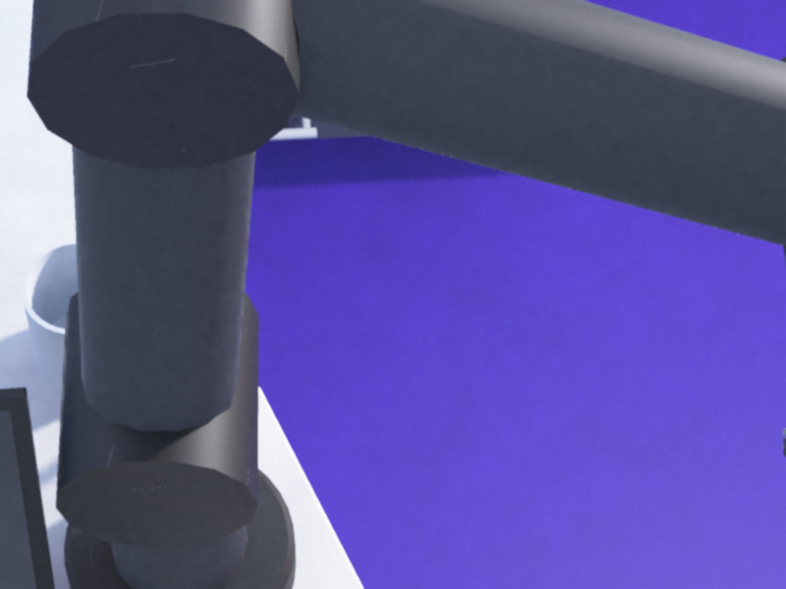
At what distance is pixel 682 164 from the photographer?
970 mm

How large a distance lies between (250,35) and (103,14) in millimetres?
53

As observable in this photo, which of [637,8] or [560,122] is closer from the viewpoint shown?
[560,122]

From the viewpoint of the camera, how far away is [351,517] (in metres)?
2.428

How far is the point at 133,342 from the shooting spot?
3.525 ft

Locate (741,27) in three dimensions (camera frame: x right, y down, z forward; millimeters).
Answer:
(408, -313, 2759)

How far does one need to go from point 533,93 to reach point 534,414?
5.165 feet

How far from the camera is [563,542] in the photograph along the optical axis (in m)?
2.417

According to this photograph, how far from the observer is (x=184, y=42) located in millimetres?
851

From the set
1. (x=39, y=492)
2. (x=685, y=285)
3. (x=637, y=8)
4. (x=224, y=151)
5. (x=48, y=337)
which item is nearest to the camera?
(x=224, y=151)

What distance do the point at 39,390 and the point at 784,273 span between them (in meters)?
1.321

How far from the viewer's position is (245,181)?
3.269 feet

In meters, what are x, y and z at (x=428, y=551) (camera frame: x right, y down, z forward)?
(0.037, 0.263, 2.410)

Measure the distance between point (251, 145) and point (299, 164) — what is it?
1.745 metres

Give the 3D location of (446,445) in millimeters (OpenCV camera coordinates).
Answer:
(56, 158, 2472)

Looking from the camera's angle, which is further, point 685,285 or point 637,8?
point 637,8

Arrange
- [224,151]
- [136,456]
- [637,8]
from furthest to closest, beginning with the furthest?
[637,8]
[136,456]
[224,151]

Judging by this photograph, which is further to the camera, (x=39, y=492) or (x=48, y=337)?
(x=48, y=337)

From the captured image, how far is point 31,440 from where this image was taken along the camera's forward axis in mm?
1222

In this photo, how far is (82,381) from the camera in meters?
1.178

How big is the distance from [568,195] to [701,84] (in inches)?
65.67

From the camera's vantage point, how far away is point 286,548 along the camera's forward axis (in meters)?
1.348

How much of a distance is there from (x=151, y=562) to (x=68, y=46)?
1.617ft
